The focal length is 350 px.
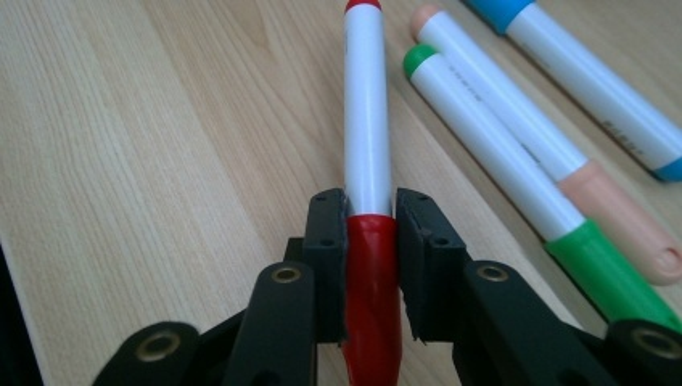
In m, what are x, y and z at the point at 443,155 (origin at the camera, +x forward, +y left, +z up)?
(0.140, -0.041, 0.015)

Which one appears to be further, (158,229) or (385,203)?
(158,229)

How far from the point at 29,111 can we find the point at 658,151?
245 millimetres

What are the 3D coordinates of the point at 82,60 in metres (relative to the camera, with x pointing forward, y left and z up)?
(0.148, 0.110, 0.057)

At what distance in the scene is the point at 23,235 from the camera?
0.127 m

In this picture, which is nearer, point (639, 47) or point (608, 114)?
point (608, 114)

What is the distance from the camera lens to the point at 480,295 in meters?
0.062

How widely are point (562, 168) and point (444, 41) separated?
66mm

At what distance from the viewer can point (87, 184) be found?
0.438ft

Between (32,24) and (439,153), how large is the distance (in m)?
0.185

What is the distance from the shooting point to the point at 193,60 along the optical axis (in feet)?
0.492

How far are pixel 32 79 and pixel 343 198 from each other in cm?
14.7

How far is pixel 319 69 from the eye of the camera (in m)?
0.150

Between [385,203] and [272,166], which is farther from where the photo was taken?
[272,166]

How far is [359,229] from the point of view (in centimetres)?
9.2

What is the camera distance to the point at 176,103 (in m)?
0.144

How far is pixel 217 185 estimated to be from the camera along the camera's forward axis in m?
0.135

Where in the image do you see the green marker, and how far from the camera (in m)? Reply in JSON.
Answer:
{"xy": [515, 169], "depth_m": 0.126}
